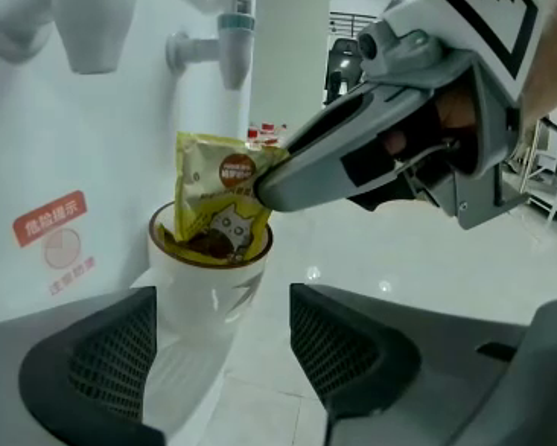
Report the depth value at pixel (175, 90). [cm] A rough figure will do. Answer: About 13 cm.
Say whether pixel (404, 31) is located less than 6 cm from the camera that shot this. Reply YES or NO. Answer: NO.
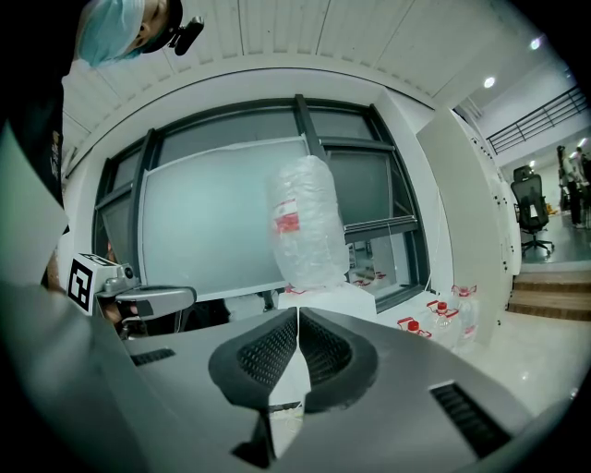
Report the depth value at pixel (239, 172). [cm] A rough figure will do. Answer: About 106 cm.
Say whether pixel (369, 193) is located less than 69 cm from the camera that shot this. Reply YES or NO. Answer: NO.
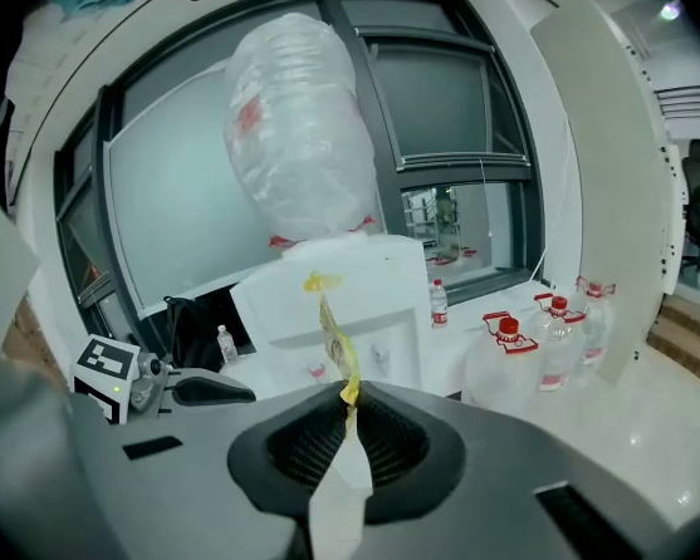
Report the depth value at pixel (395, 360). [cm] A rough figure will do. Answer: About 35 cm.
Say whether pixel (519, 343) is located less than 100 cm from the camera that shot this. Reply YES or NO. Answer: YES.
